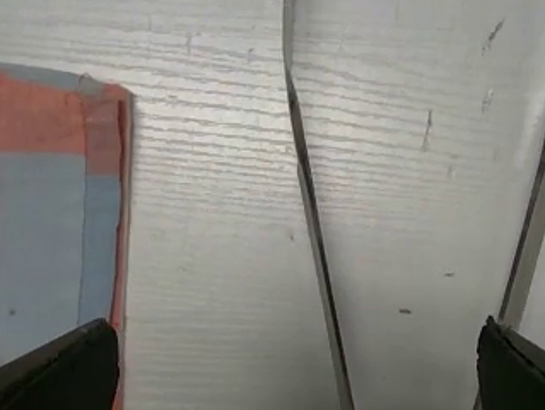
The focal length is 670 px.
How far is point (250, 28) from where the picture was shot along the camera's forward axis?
0.26m

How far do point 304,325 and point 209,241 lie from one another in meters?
0.05

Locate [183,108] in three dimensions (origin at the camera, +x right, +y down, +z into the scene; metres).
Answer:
(-0.032, -0.035, 0.256)

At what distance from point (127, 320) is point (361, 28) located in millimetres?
140

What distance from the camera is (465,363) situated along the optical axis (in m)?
0.25

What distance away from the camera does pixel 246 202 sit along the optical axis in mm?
253

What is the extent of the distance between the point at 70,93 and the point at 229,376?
0.12m

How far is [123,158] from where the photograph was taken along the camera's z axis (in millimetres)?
255

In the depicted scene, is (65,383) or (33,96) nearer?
(65,383)

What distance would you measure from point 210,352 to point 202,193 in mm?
60

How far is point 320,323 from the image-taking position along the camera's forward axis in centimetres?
25.0

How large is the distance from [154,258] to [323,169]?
0.07 metres

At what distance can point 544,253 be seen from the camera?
9.66 inches

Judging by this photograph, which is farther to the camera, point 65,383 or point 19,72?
point 19,72

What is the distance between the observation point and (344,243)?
0.25 metres

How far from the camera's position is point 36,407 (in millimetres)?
108

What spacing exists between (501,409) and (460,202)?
0.438 ft

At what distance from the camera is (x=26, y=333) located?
254mm

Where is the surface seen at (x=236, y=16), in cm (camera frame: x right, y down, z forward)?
(-1.3, -6.9, 25.6)

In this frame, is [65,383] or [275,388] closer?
[65,383]

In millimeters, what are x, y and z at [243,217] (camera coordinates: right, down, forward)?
(-10, 5, 253)
